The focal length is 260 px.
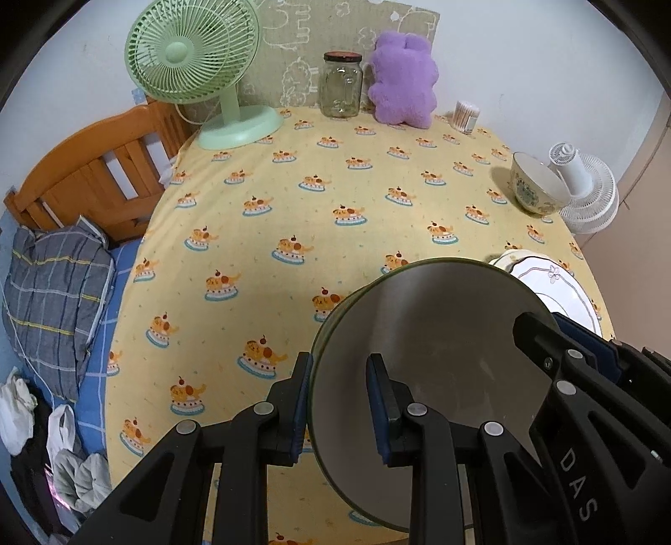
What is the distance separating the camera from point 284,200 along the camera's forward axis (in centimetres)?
30.8

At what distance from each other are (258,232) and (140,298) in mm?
162

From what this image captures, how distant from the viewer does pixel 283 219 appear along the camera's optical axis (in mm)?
293

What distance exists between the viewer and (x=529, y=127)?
48.8 cm

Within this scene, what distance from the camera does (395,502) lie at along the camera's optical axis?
9.2 centimetres

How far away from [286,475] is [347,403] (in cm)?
12.5

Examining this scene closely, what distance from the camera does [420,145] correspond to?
397 millimetres

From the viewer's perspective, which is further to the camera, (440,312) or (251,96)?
(251,96)

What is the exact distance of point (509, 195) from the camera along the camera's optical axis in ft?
1.157

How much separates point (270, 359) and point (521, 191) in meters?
0.418

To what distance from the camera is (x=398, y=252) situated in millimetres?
276

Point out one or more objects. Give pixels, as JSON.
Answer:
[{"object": "wooden bed", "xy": [96, 176]}]

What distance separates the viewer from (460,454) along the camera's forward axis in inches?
2.42

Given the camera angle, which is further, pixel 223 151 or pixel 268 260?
pixel 223 151

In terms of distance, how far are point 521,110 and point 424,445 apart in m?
0.835

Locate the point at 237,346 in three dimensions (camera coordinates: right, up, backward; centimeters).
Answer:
(-9.2, -4.9, -21.9)

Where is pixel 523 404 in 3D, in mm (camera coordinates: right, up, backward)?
(99, -60, -102)

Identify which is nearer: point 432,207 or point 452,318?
point 452,318
